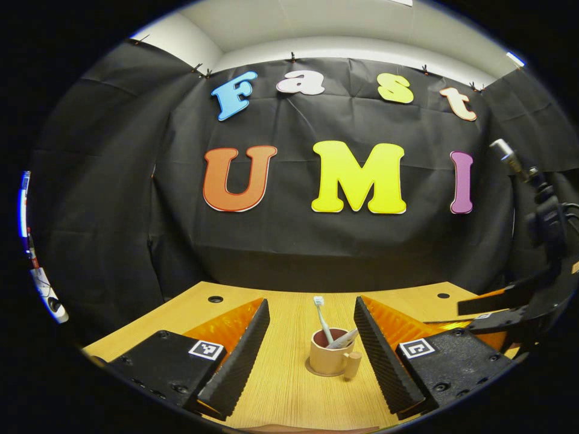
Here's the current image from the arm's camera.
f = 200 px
Question: distance pixel (x=192, y=261) and pixel (x=315, y=179)
1. 15 cm
2. 7 cm
3. 30 cm
4. 60 cm
Answer: 4.

Question: distance pixel (x=441, y=132) and pixel (x=318, y=140)
1. 37 cm
2. 56 cm
Answer: 2.

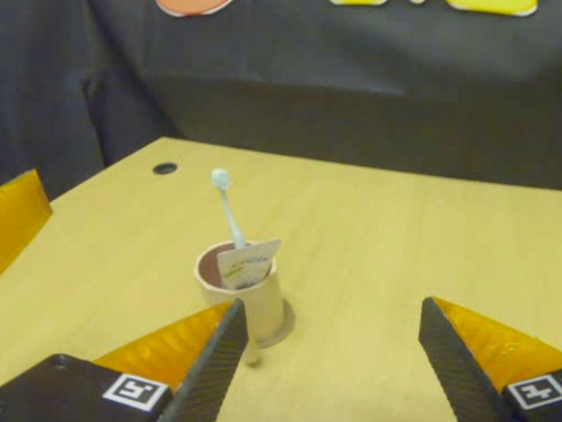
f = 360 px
Question: distance pixel (x=467, y=401) and the coaster at (x=283, y=330)
1. 11 cm
2. 18 cm
3. 50 cm
4. 30 cm
Answer: 4.

Question: distance pixel (x=101, y=223) and pixel (x=333, y=343)
1. 26 cm
2. 15 cm
3. 44 cm
Answer: 3.

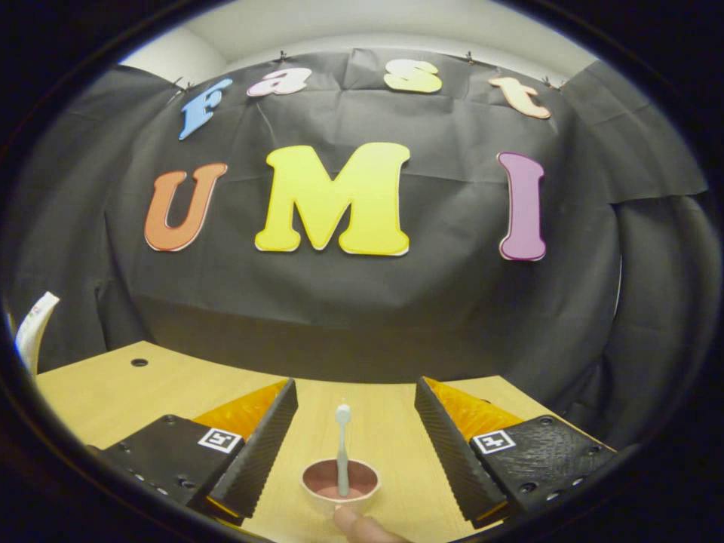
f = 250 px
Question: distance pixel (x=460, y=283) and pixel (x=501, y=243)
1. 9 cm
2. 15 cm
Answer: 2.

Question: distance pixel (x=405, y=362) and pixel (x=170, y=317)
1. 63 cm
2. 33 cm
Answer: 1.

